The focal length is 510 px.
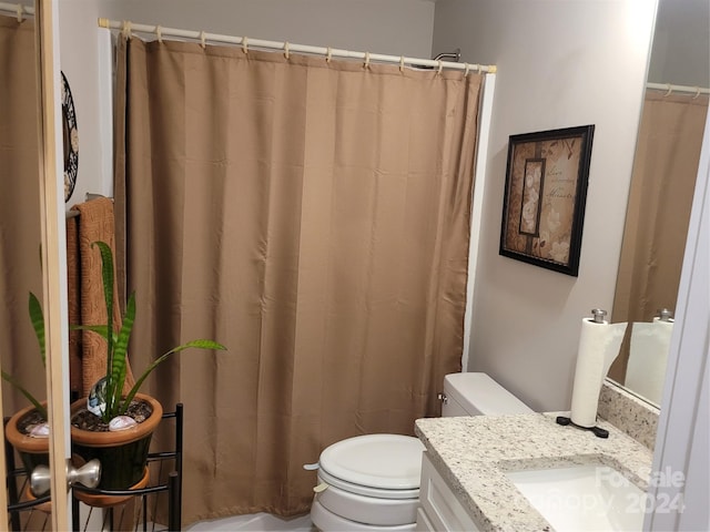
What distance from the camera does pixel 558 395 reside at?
1.73 m

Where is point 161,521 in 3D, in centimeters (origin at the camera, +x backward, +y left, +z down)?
(-216, 82, 108)

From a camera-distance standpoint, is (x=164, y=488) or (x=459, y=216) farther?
(x=459, y=216)

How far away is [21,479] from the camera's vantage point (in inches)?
28.6

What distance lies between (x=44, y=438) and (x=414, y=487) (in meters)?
1.27

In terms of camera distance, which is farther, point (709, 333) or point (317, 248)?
point (317, 248)

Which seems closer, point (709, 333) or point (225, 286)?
point (709, 333)

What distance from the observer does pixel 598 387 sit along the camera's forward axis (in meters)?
1.41

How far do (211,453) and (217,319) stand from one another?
59cm

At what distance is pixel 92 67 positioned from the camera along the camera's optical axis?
1.77 metres

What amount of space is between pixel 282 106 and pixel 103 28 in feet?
2.23

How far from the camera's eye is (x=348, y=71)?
2.05 m

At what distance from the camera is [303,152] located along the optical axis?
80.7 inches

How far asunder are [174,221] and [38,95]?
123cm

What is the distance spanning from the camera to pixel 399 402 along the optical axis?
7.63ft

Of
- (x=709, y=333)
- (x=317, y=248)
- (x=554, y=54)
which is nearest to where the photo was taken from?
(x=709, y=333)

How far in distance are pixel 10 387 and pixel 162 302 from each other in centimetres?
142

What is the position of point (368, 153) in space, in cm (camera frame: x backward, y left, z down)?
(-212, -6, -47)

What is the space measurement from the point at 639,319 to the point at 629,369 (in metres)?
0.14

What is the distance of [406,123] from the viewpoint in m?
2.14

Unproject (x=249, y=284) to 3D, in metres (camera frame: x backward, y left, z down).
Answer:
(-2.10, 0.43, 0.07)

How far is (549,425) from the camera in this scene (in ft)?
4.74

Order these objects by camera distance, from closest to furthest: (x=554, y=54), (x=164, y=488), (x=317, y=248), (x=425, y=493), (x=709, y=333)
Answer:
1. (x=709, y=333)
2. (x=164, y=488)
3. (x=425, y=493)
4. (x=554, y=54)
5. (x=317, y=248)
